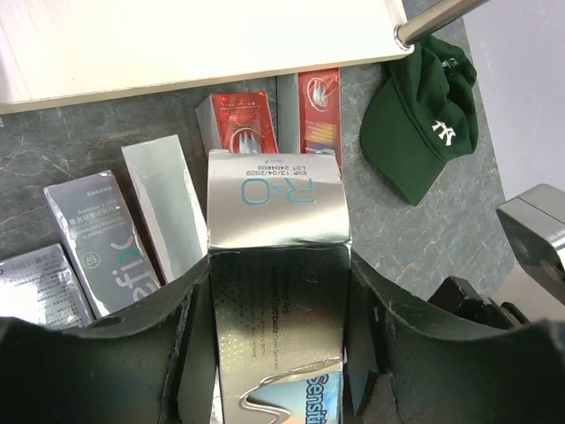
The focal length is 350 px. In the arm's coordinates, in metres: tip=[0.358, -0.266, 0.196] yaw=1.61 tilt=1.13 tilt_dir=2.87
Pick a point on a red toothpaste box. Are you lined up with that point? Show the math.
Red toothpaste box: pixel (234, 121)
Going straight down, the gripper lands at: (283, 256)
Offset right in the image ≈ 0.036 m, ignoring height (the point only appears left of the landing spot because of the viewpoint)
Offset up in the image ≈ 0.123 m
Image right, in the arm's axes = (cos(yaw), sin(yaw)) = (cos(1.61), sin(1.61)) = (-0.039, 0.999)
Image up, in the arm's axes = (-sin(yaw), cos(yaw)) = (-0.999, -0.039)
Move = offset right × image right + offset up × image up = 0.036 × (-0.039, 0.999) + 0.123 × (-0.999, -0.039) = (-0.124, 0.031) m
Target = tip + move = (0.358, -0.266) + (-0.124, 0.031) = (0.234, -0.235) m
Distance to move = √((-0.124)² + 0.031²) = 0.128 m
Lined up (within 0.02 m)? 0.128 ≥ 0.02, so no
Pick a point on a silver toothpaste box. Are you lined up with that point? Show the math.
Silver toothpaste box: pixel (89, 208)
Going straight down, the gripper lands at: (283, 256)
Offset right in the image ≈ -0.069 m
Offset up in the image ≈ 0.037 m
Image right, in the arm's axes = (cos(yaw), sin(yaw)) = (cos(1.61), sin(1.61)) = (-0.039, 0.999)
Image up, in the arm's axes = (-sin(yaw), cos(yaw)) = (-0.999, -0.039)
Move = offset right × image right + offset up × image up = -0.069 × (-0.039, 0.999) + 0.037 × (-0.999, -0.039) = (-0.034, -0.070) m
Target = tip + move = (0.358, -0.266) + (-0.034, -0.070) = (0.324, -0.336) m
Distance to move = √((-0.034)² + (-0.070)²) = 0.078 m
Lined up (within 0.02 m)? 0.078 ≥ 0.02, so no
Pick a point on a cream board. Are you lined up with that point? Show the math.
Cream board: pixel (69, 52)
Going straight down, the gripper lands at: (283, 256)
Offset right in the image ≈ -0.089 m
Offset up in the image ≈ 0.130 m
Image right, in the arm's axes = (cos(yaw), sin(yaw)) = (cos(1.61), sin(1.61)) = (-0.039, 0.999)
Image up, in the arm's axes = (-sin(yaw), cos(yaw)) = (-0.999, -0.039)
Move = offset right × image right + offset up × image up = -0.089 × (-0.039, 0.999) + 0.130 × (-0.999, -0.039) = (-0.126, -0.094) m
Target = tip + move = (0.358, -0.266) + (-0.126, -0.094) = (0.232, -0.360) m
Distance to move = √((-0.126)² + (-0.094)²) = 0.157 m
Lined up (within 0.02 m)? 0.157 ≥ 0.02, so no
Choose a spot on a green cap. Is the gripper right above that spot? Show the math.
Green cap: pixel (418, 125)
Going straight down, the gripper lands at: (283, 256)
Offset right in the image ≈ 0.282 m
Offset up in the image ≈ 0.171 m
Image right, in the arm's axes = (cos(yaw), sin(yaw)) = (cos(1.61), sin(1.61)) = (-0.039, 0.999)
Image up, in the arm's axes = (-sin(yaw), cos(yaw)) = (-0.999, -0.039)
Move = offset right × image right + offset up × image up = 0.282 × (-0.039, 0.999) + 0.171 × (-0.999, -0.039) = (-0.182, 0.275) m
Target = tip + move = (0.358, -0.266) + (-0.182, 0.275) = (0.176, 0.009) m
Distance to move = √((-0.182)² + 0.275²) = 0.330 m
Lined up (within 0.02 m)? 0.330 ≥ 0.02, so no
